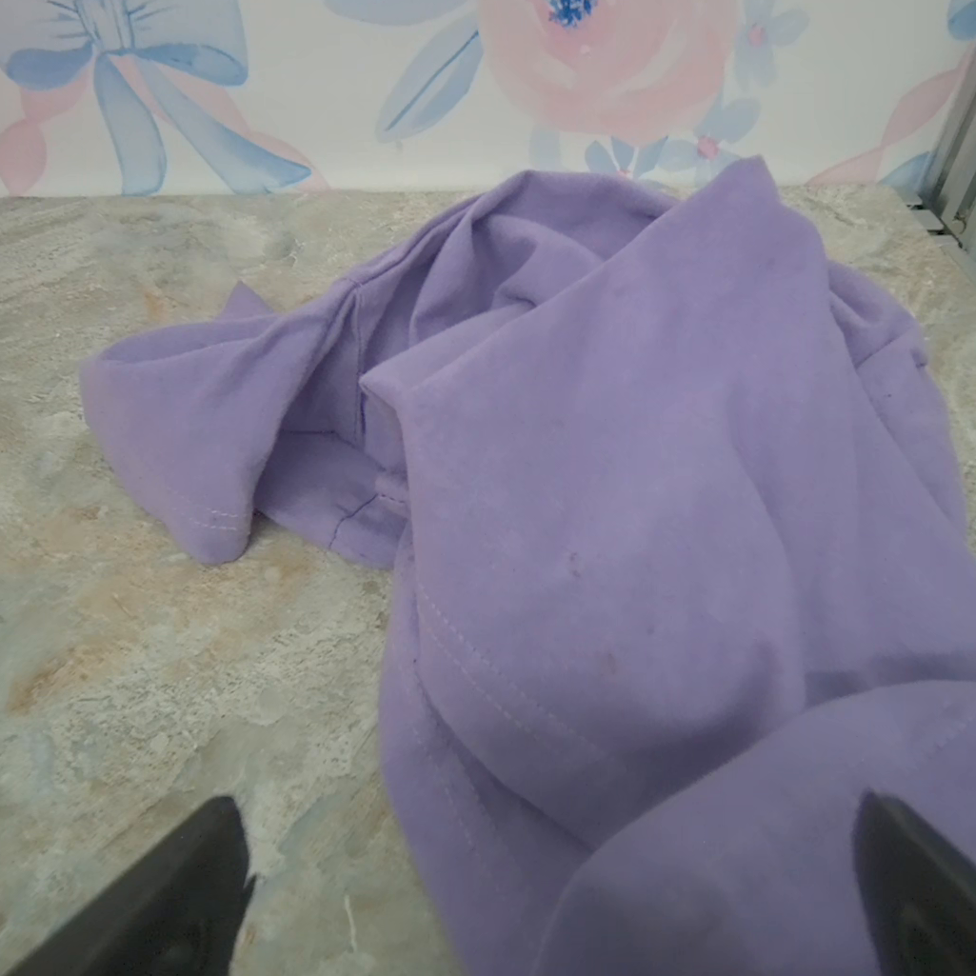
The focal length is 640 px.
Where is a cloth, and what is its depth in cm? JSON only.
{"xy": [604, 413], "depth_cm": 18.6}
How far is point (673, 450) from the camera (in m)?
0.182
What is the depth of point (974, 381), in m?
0.282
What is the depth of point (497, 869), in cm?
16.2
